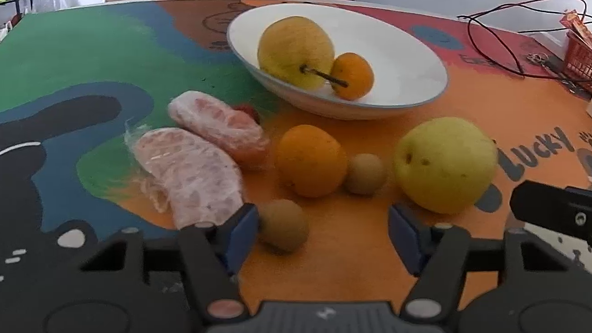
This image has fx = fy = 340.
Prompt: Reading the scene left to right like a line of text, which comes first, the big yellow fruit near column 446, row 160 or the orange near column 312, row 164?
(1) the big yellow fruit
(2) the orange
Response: 2

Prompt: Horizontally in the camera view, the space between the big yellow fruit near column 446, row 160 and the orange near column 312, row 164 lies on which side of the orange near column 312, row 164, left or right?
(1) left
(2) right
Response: 2

